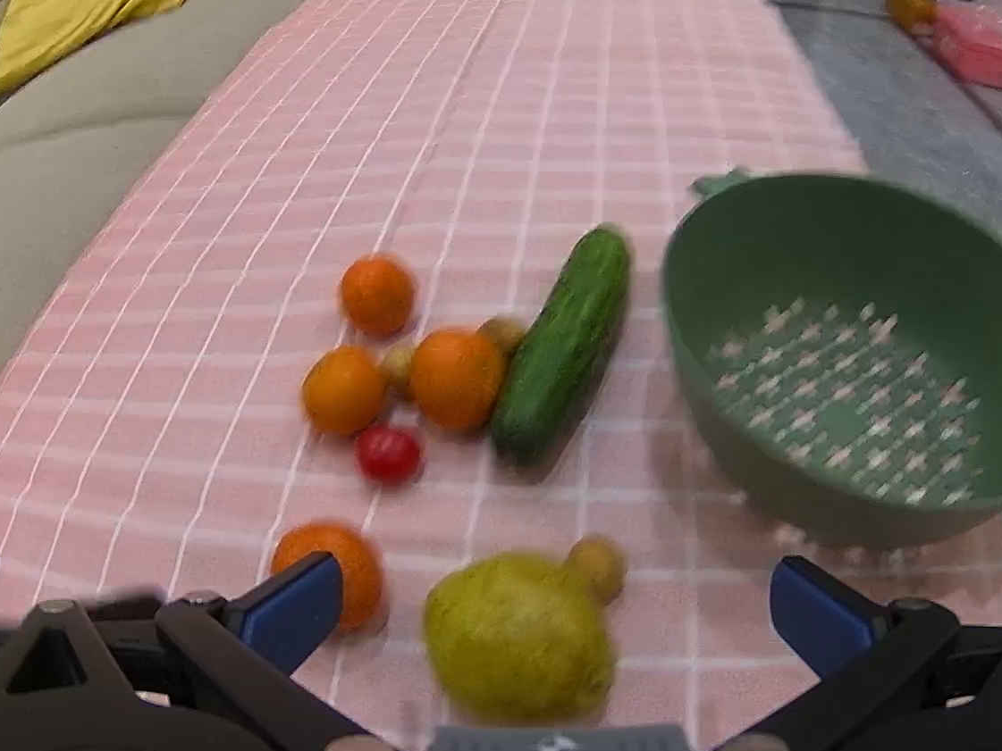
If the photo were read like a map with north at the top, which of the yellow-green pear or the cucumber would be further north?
The cucumber.
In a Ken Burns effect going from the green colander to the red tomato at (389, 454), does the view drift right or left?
Left.
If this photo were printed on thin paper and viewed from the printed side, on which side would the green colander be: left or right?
Right.
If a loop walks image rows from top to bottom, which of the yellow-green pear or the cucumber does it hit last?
The yellow-green pear.
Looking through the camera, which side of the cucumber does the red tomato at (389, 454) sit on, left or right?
Left.
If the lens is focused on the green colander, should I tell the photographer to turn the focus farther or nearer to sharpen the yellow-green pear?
Nearer.
